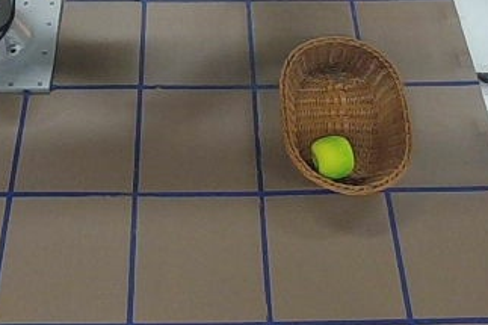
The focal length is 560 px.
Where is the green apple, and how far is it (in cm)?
(333, 156), 99.8 cm
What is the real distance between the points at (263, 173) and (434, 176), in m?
0.328
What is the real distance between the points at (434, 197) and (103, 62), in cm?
72.4
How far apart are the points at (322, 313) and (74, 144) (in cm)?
56.2
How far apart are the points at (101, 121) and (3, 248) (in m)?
0.307
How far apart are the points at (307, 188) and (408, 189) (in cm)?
19.2
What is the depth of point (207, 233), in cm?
102.7
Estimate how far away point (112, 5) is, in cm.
129.6
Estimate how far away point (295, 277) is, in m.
0.984
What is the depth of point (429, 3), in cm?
129.2
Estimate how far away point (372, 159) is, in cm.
107.9
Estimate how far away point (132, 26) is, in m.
1.262
